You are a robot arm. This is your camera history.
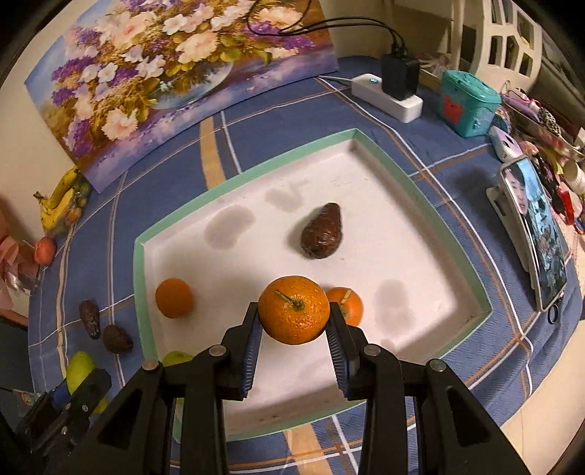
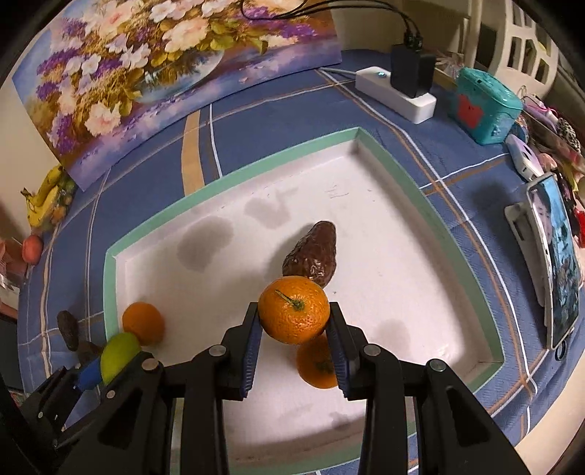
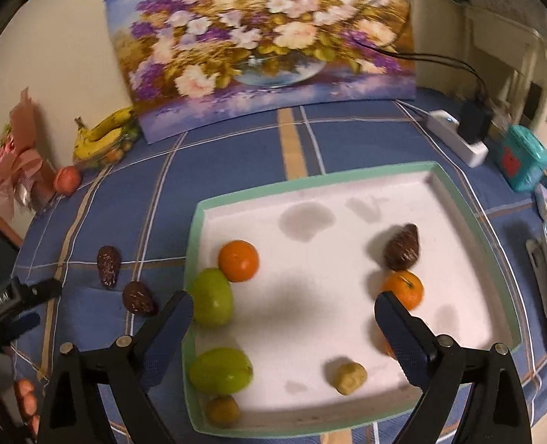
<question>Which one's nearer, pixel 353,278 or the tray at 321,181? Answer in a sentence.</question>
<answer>Of pixel 353,278 and the tray at 321,181, the one in front from the camera's view is pixel 353,278.</answer>
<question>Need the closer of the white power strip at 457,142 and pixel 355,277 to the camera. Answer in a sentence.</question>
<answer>Depth-wise, of the white power strip at 457,142 and pixel 355,277, the nearer is pixel 355,277.</answer>
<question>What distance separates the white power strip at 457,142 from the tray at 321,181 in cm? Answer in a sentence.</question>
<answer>A string stretched from the white power strip at 457,142 to the tray at 321,181 would measure 24.6 cm.</answer>
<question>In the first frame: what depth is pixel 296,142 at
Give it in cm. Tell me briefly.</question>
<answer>The range from the camera to pixel 296,142 is 26.2 cm.</answer>
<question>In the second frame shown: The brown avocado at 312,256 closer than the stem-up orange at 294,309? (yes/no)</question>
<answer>No</answer>
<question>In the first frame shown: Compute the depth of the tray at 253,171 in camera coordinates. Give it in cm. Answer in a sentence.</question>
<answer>From where the picture was taken, the tray at 253,171 is about 22.3 cm away.</answer>
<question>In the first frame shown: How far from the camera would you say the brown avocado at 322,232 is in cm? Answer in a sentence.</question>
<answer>The estimated depth of the brown avocado at 322,232 from the camera is 17.5 cm.</answer>
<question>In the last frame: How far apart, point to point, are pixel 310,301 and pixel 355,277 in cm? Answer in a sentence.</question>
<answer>Measured in 3D, the distance from pixel 310,301 to pixel 355,277 is 4.6 cm.</answer>
